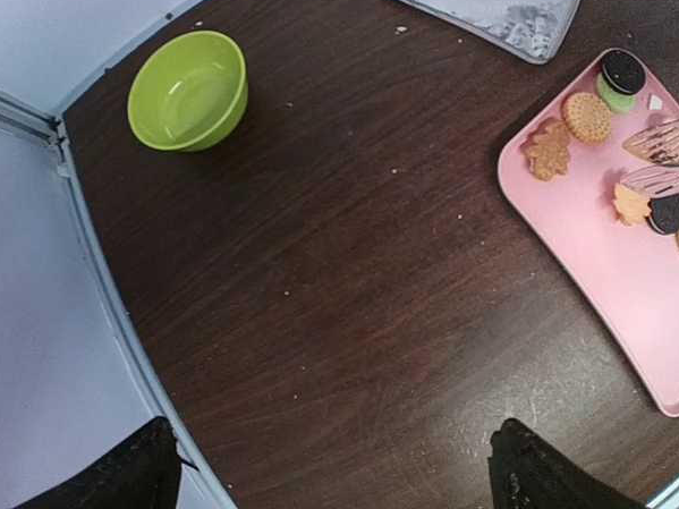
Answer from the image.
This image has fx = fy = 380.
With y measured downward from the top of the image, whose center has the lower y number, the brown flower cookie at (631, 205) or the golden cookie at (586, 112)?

the golden cookie

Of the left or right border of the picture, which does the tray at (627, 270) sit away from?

left

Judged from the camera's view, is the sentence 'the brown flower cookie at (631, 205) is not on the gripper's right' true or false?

false

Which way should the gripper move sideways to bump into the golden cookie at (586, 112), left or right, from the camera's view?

right

